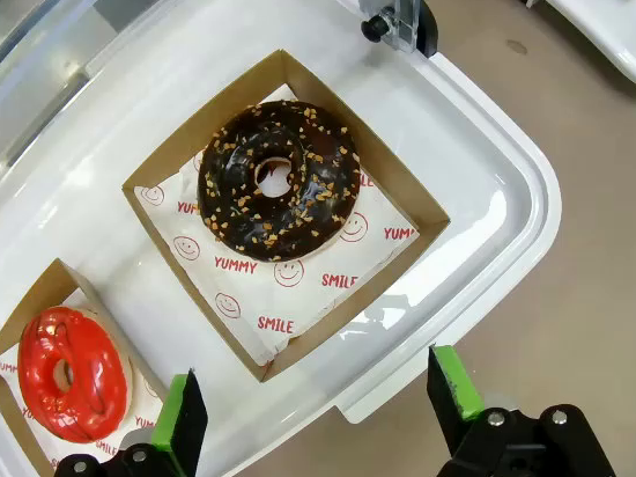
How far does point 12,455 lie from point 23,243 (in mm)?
173

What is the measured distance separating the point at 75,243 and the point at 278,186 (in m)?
0.15

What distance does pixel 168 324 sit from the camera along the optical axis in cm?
24.8

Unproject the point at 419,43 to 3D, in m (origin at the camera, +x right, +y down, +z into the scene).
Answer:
(0.060, -0.113, 0.221)

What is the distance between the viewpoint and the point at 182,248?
0.25 metres

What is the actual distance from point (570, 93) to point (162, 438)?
0.30 metres

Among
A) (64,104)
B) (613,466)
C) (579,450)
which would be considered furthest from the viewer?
(64,104)

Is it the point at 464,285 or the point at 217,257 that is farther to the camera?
the point at 217,257

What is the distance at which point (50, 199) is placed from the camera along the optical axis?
272 mm

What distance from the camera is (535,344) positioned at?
0.742 feet

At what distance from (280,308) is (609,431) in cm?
23.8

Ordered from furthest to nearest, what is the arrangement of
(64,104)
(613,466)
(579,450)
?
(64,104), (613,466), (579,450)

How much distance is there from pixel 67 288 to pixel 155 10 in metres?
0.21

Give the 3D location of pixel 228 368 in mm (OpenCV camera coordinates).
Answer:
(-53, 78, 240)

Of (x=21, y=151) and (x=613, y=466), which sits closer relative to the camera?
(x=613, y=466)

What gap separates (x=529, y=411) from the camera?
22.1 cm

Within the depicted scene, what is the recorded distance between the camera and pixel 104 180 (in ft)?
0.88

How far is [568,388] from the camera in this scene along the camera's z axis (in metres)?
0.22

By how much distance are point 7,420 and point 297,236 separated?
0.25 m

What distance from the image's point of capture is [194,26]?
279 mm

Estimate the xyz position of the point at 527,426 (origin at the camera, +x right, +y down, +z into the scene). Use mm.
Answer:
(56, 49, 93)

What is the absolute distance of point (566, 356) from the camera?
0.22 m
